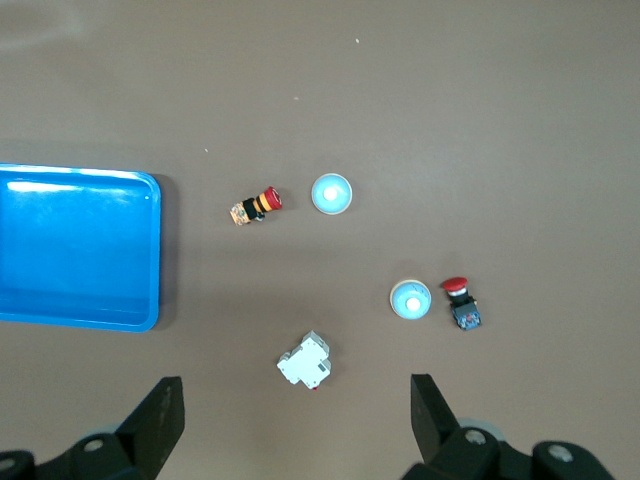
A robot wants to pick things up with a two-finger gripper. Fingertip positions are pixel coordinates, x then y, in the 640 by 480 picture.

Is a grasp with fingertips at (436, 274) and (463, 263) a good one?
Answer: No

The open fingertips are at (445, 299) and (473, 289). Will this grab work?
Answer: Yes

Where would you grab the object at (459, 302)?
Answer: [[443, 307], [477, 295]]

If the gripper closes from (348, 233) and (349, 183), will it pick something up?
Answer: No

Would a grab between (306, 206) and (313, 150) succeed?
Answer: No

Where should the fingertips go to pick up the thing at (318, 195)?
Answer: [[321, 217], [342, 170]]

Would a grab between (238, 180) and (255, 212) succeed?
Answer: No

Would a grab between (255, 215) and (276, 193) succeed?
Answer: No

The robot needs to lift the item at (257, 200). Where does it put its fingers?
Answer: [[250, 191], [266, 223]]

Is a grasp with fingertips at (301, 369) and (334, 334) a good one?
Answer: No

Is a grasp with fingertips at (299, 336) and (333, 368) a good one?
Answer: Yes

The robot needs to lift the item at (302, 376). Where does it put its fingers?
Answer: [[298, 336], [331, 370]]

